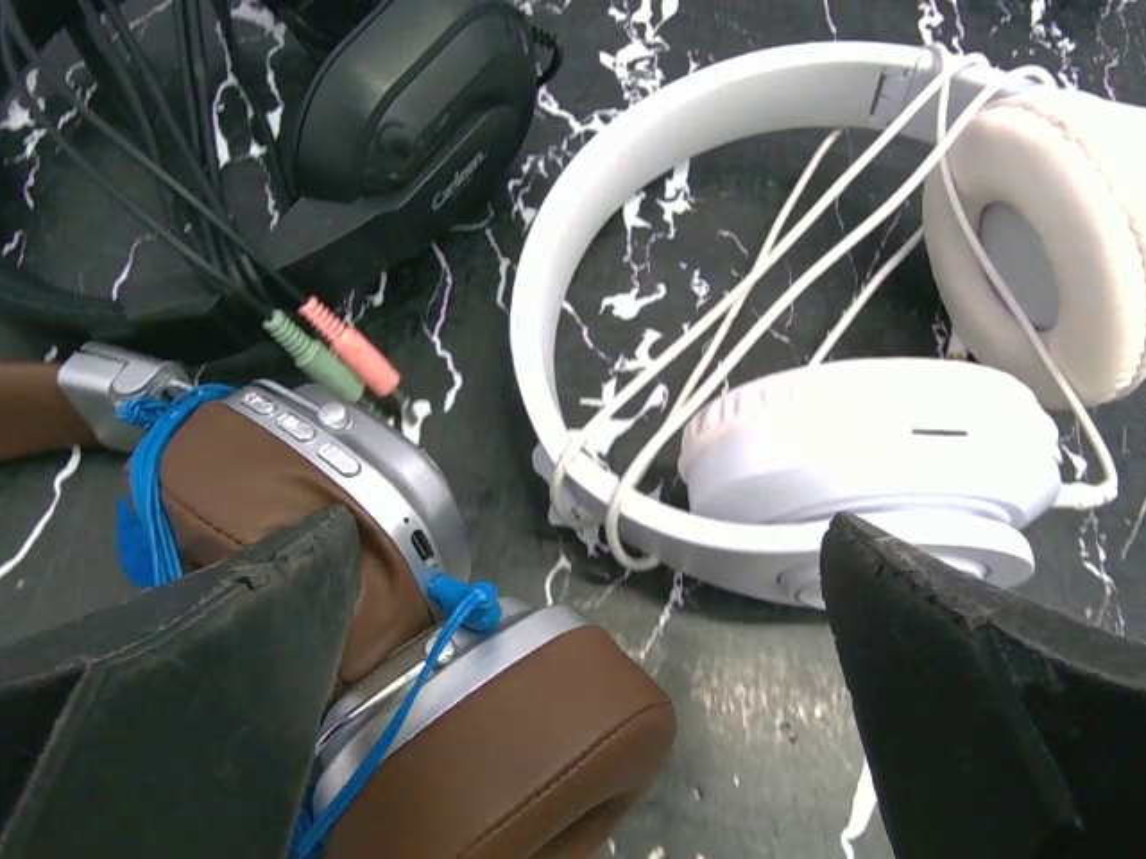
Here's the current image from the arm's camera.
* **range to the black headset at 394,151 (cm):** 18.8
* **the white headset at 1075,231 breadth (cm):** 17.3
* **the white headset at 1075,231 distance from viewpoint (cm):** 19.5
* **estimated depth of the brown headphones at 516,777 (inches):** 5.5
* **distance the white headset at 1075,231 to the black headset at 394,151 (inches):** 6.8
